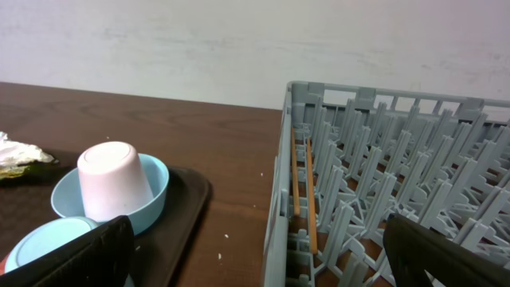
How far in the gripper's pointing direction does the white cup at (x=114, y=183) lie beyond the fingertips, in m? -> Around 0.139 m
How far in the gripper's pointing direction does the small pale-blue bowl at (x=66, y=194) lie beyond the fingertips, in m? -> Around 0.156 m
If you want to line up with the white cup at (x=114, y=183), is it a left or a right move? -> Left
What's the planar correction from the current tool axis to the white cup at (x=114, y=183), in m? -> Left by 0.136 m and down by 0.070 m
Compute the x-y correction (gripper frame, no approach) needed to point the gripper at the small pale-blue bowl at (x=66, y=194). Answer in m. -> Left by 0.203 m and down by 0.096 m
